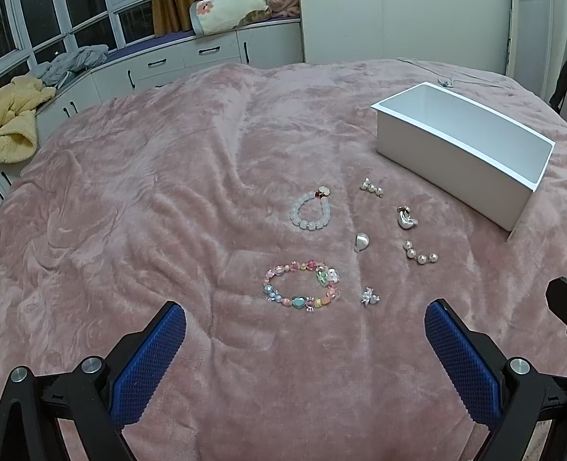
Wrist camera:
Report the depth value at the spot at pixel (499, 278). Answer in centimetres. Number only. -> 31.5
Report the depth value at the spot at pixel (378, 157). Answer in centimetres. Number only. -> 49.8
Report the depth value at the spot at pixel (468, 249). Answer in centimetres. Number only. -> 35.2
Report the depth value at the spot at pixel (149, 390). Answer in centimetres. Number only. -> 7.9
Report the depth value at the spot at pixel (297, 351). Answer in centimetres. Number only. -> 28.8
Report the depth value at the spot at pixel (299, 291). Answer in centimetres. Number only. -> 33.1
